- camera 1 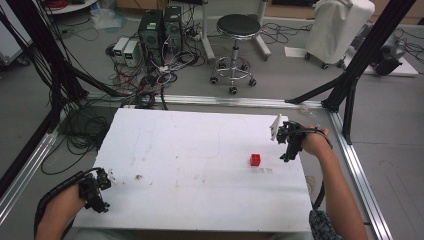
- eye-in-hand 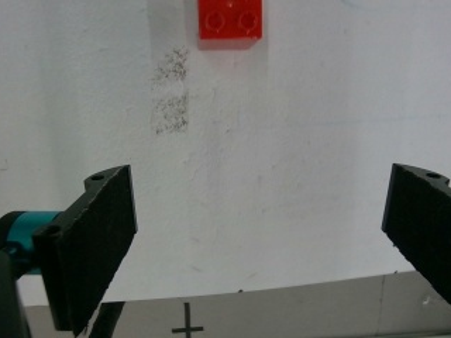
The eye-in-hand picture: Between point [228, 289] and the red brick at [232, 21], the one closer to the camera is the red brick at [232, 21].
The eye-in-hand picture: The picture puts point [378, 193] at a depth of 8.9 inches.
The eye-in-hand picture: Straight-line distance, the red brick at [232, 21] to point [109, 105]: 3.7 inches.
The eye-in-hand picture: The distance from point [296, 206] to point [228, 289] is 3.2 inches.
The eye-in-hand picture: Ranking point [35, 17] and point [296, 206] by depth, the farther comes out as point [296, 206].
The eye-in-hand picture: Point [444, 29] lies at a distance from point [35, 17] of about 10.1 inches.
